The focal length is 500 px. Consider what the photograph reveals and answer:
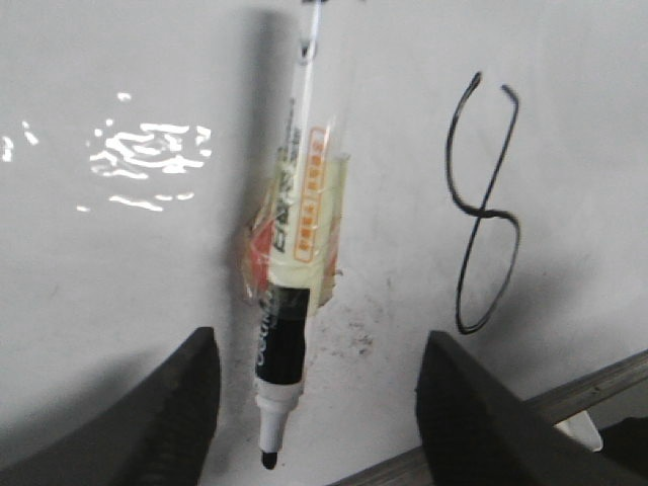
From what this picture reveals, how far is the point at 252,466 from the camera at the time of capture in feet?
0.567

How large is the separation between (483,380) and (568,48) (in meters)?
0.180

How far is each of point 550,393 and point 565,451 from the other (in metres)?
0.239

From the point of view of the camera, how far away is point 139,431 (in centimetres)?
7.2

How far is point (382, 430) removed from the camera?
20.6cm

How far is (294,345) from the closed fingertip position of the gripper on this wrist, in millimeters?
24

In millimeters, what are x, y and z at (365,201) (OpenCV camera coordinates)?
(14, -7, 173)

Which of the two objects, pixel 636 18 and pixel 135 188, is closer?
pixel 135 188

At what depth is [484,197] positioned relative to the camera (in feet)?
0.689

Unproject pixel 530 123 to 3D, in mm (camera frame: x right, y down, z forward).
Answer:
(88, -43, 215)

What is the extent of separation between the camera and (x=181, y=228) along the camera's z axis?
13.8 centimetres

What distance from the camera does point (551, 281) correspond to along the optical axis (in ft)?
0.840

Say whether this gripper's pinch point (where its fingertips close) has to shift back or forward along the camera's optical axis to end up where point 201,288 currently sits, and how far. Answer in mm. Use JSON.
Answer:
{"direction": "forward", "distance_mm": 30}

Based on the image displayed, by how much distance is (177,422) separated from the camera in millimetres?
80

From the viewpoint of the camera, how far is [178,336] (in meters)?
0.146

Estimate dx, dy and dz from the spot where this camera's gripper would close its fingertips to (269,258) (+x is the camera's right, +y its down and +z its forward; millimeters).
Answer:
(-14, -23, 18)

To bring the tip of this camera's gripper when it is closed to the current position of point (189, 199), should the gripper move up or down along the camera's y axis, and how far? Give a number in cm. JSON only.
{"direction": "up", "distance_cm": 3.9}

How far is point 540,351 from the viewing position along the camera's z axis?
10.46 inches

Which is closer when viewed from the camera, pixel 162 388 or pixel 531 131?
pixel 162 388

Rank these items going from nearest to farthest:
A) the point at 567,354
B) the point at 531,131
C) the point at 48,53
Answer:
the point at 48,53 → the point at 531,131 → the point at 567,354

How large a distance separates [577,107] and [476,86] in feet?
0.236

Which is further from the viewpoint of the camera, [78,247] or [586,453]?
[78,247]

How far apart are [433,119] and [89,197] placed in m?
0.118

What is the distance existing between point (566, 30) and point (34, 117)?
0.203 metres

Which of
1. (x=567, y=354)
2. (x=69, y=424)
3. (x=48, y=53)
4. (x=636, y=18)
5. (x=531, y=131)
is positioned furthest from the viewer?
(x=567, y=354)

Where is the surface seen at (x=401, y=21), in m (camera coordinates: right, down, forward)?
(0.025, -0.065, 0.163)
